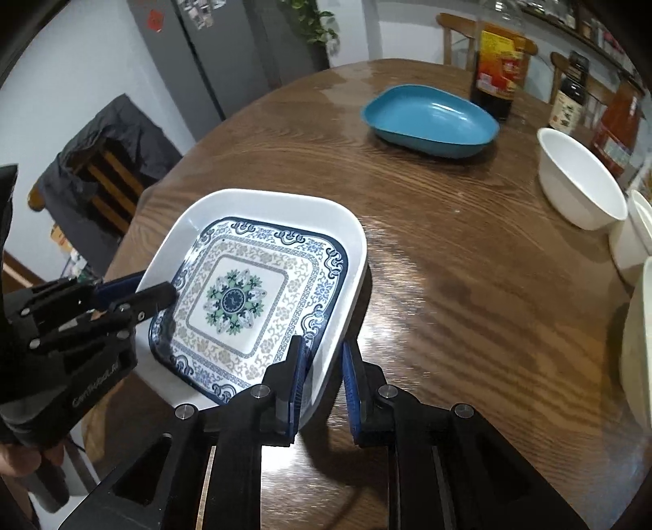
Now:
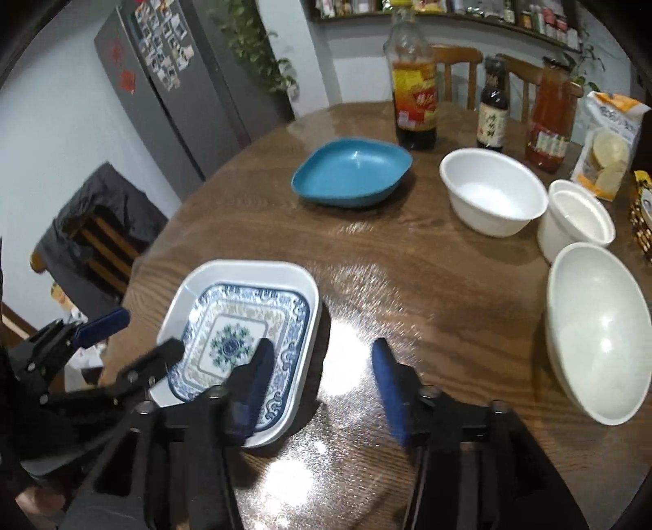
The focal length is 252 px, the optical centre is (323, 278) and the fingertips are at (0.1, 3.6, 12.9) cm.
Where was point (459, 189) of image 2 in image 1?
[559, 165]
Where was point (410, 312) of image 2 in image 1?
[509, 289]
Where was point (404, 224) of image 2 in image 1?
[492, 189]
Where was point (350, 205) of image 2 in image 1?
[435, 151]
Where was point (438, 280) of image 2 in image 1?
[533, 259]
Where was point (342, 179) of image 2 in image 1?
[421, 122]
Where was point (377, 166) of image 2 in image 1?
[461, 119]
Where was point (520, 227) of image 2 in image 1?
[602, 224]
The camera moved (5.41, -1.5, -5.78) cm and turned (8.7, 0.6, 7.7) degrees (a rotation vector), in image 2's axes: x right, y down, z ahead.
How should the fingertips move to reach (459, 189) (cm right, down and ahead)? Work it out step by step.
Same point in image 1: (559, 165)
Lens distortion: too large to triangulate
Depth by eye ≈ 23.8 cm
Right of the camera ≈ 15.1 cm
Down from the camera ≈ -9.9 cm
Offset = (right, down, depth) - fingertips = (15.1, -9.9, 23.8) - (0.1, 3.6, 12.9) = (15.0, -13.5, 10.9) cm
Between the fingers? no
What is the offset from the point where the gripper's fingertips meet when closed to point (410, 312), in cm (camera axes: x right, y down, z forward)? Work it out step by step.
Same point in image 1: (509, 289)
Lens distortion: too large to triangulate
Depth by eye ≈ 18.9 cm
Right of the camera ≈ 6.9 cm
Down from the camera ≈ 2.6 cm
Offset = (right, down, depth) - fingertips = (6.9, 2.6, 18.9) - (0.1, 3.6, 12.9) = (6.8, -1.0, 6.0) cm
Between the fingers? no
